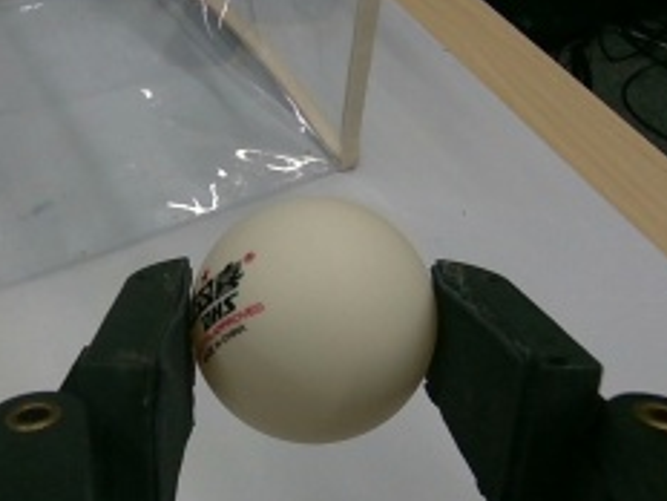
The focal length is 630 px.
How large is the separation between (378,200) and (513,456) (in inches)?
10.44

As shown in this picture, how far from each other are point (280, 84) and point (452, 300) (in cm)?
30.8

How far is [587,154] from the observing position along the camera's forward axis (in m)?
0.424

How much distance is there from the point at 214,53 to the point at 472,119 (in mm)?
162

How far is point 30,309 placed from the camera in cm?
25.4

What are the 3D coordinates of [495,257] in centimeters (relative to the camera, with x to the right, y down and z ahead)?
(8.1, 0.4, 32.7)

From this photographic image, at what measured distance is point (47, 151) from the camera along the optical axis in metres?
0.308

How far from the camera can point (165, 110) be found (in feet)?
1.124

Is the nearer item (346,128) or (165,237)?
(165,237)

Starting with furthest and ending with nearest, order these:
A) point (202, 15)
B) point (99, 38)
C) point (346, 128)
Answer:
1. point (202, 15)
2. point (99, 38)
3. point (346, 128)

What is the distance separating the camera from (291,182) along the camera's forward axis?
12.97 inches

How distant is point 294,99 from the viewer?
36.7 cm

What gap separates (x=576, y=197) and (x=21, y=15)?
13.51 inches

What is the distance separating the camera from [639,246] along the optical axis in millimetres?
353

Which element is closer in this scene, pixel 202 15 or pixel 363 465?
pixel 363 465

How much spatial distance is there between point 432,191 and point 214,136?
0.400 feet

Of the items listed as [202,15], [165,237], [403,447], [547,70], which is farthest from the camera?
[547,70]

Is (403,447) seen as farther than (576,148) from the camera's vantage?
No

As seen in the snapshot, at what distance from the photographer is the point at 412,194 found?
34.3cm

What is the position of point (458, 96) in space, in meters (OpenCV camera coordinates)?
(0.076, -0.095, 0.402)

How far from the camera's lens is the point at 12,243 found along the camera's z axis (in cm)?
27.2

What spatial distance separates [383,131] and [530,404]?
0.309 m

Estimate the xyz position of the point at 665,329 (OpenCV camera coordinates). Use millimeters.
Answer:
(160, 39, 322)
